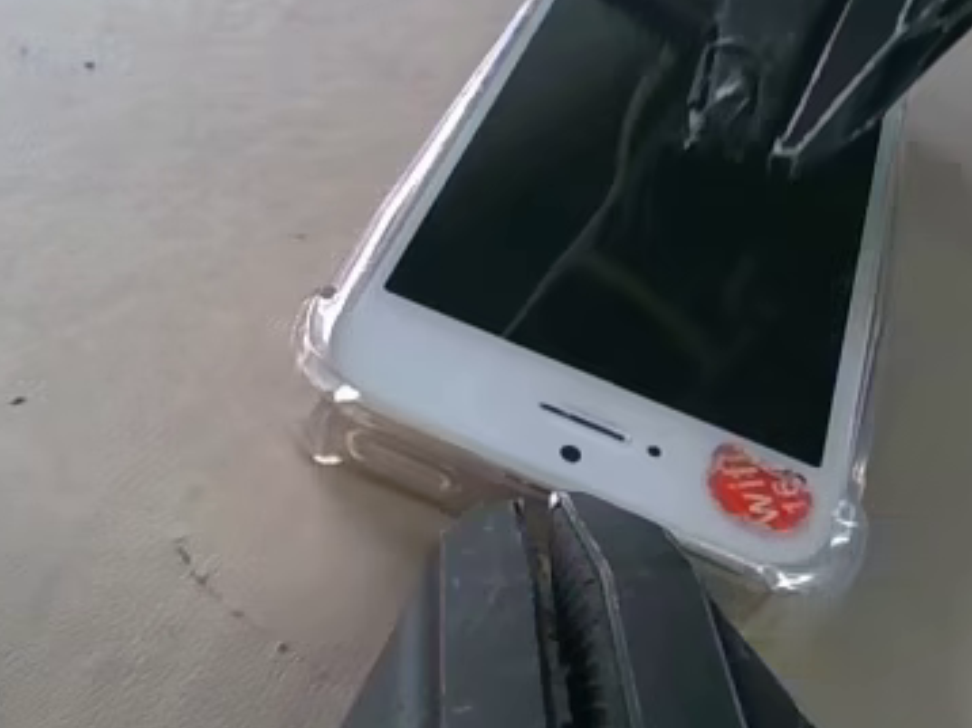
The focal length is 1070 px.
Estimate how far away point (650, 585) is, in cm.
7.7
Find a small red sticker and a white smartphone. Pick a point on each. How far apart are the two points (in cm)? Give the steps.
Small red sticker: pixel (742, 487), depth ≈ 11.0 cm
White smartphone: pixel (642, 264), depth ≈ 12.6 cm
Difference across the image ≈ 2.7 cm
Depth difference = 12.6 − 11.0 = 1.6 cm
Straight-line distance = √(difference across the image² + depth difference²) = √(2.7² + 1.6²) = 3.1 cm
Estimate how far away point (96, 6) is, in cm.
15.4
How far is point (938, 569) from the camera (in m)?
0.116
